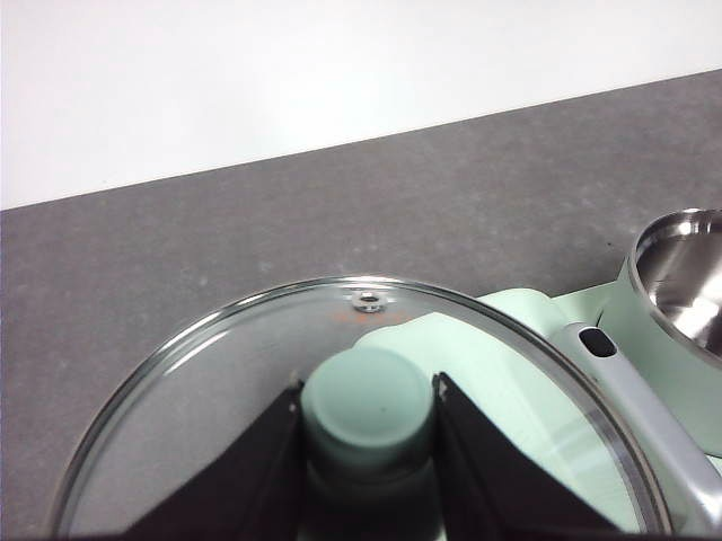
### If a sheet slid horizontally across the camera's lens and covered the lid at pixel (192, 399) before the mint-green knob, which side did it come in from, left or right?
A. left B. right
A

### If I poke the right side of the mint-green knob, as seen in the image, does it move closer to the lid?
A. yes B. no
A

### Suppose a depth-based mist overlay is applied to the picture. Which of the lid or the mint-green knob would be hidden less by the mist?
A. the mint-green knob B. the lid
A

